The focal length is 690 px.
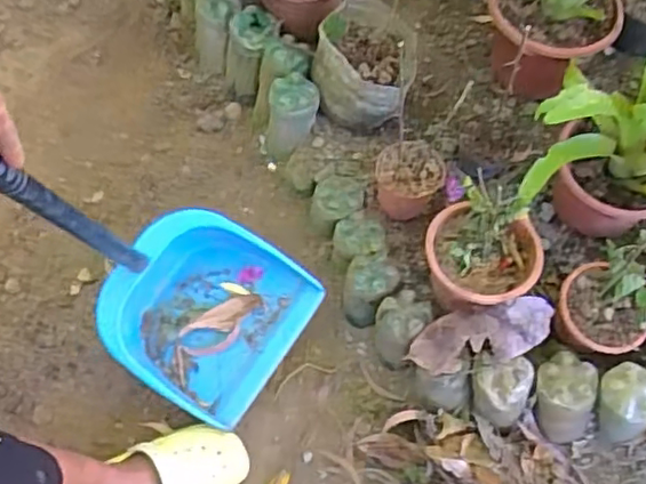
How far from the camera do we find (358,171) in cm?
127.6

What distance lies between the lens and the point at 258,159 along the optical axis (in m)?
1.358

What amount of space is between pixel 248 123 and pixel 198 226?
38.9 centimetres

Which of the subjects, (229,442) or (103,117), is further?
(103,117)

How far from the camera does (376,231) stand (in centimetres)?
119.7

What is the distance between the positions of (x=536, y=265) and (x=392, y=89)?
1.276 feet

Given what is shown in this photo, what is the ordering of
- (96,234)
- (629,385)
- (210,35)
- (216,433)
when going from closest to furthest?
(96,234) < (629,385) < (216,433) < (210,35)

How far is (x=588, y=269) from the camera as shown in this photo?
1.081 m

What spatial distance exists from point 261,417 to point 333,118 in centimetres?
55.8

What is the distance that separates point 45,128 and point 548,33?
1.015 m

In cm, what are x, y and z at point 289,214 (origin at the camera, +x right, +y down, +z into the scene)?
(-6.1, -5.2, 127.5)

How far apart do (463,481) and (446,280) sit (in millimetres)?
300

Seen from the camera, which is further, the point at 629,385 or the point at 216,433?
the point at 216,433

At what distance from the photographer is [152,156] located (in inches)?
54.28

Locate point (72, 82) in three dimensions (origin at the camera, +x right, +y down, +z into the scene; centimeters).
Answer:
(-54.4, -34.8, 153.5)

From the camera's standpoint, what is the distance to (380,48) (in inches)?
49.83

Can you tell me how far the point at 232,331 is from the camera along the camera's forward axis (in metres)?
1.119

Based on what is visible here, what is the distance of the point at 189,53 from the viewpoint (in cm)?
152.4

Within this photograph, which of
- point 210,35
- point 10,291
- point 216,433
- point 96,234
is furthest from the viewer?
point 210,35

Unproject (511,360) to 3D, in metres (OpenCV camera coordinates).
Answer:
(0.282, 0.177, 1.018)

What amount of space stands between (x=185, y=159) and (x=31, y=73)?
0.468 metres

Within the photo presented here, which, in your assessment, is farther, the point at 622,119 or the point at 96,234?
the point at 622,119

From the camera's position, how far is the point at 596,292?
1.050 m
